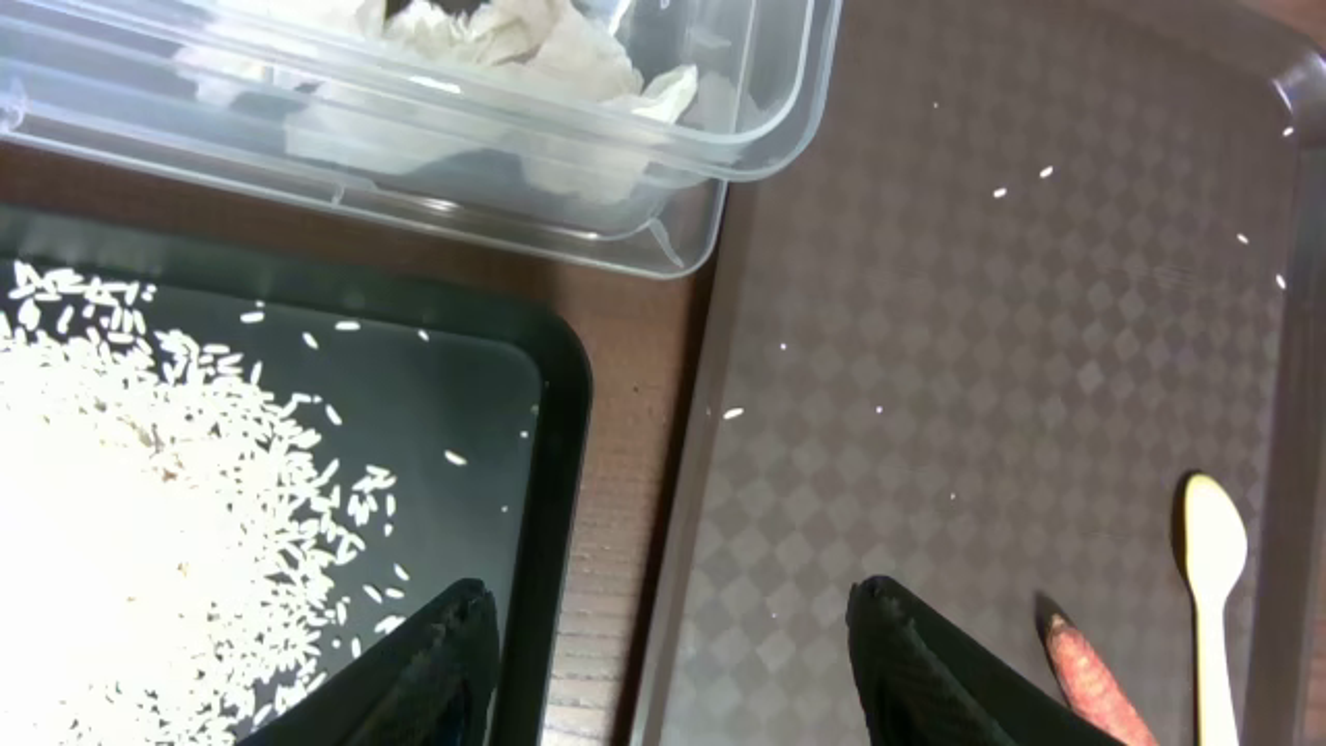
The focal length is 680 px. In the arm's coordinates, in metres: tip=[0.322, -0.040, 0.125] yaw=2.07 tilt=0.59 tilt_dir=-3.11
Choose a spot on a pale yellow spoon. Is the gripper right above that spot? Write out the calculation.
Pale yellow spoon: pixel (1213, 525)
Spot straight below the gripper: (552, 503)
Offset right in the picture ≈ 0.288 m
Offset up in the picture ≈ -0.019 m
Picture right, in the arm's axes = (cos(yaw), sin(yaw)) = (cos(2.07), sin(2.07)) = (-0.479, 0.878)
Picture up, in the arm's axes = (-sin(yaw), cos(yaw)) = (-0.878, -0.479)
Move = offset right * picture right + offset up * picture up = 0.288 * (-0.479, 0.878) + (-0.019) * (-0.878, -0.479) = (-0.121, 0.262) m
New position = tip + move = (0.322, -0.040) + (-0.121, 0.262) = (0.201, 0.222) m
Distance to move = sqrt((-0.121)^2 + 0.262^2) = 0.289 m
Lined up (within 0.02 m)? 0.289 >= 0.02, so no
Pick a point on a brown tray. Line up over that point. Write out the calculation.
Brown tray: pixel (1016, 334)
Spot straight below the gripper: (552, 503)
Offset right in the picture ≈ 0.188 m
Offset up in the picture ≈ 0.061 m
Picture right, in the arm's axes = (cos(yaw), sin(yaw)) = (cos(2.07), sin(2.07)) = (-0.479, 0.878)
Picture up, in the arm's axes = (-sin(yaw), cos(yaw)) = (-0.878, -0.479)
Move = offset right * picture right + offset up * picture up = 0.188 * (-0.479, 0.878) + 0.061 * (-0.878, -0.479) = (-0.144, 0.136) m
New position = tip + move = (0.322, -0.040) + (-0.144, 0.136) = (0.178, 0.096) m
Distance to move = sqrt((-0.144)^2 + 0.136^2) = 0.198 m
Lined up to begin with (within 0.02 m)? 0.198 >= 0.02, so no
